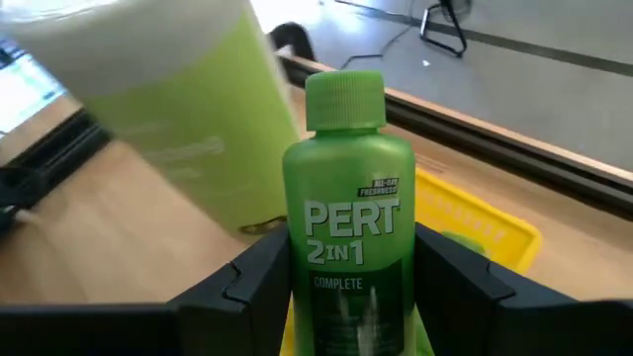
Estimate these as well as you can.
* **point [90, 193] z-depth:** 37.0 cm
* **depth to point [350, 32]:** 190.1 cm
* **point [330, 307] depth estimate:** 8.4 cm
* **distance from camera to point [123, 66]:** 12.3 cm
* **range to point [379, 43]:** 178.4 cm
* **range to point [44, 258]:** 33.0 cm
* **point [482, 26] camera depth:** 168.6 cm
